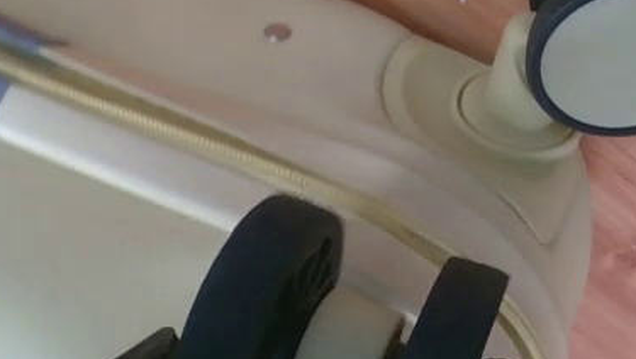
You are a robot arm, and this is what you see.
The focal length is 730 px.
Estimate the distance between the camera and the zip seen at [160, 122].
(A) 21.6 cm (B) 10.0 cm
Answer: (A)
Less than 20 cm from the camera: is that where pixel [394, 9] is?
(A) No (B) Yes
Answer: (A)
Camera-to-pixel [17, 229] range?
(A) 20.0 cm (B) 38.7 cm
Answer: (A)
